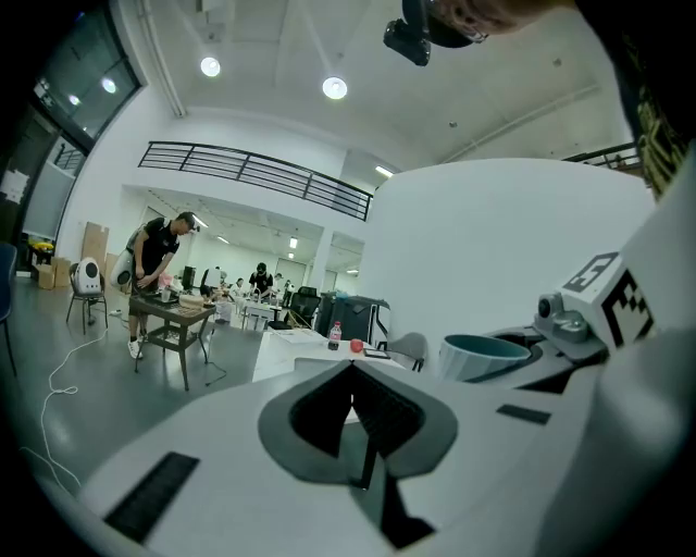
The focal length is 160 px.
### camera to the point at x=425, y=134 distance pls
~9.9 ft.

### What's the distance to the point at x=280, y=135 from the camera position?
~10.4 ft.

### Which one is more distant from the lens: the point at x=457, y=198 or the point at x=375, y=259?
The point at x=375, y=259.

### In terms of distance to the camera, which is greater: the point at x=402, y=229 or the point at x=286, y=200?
The point at x=286, y=200.

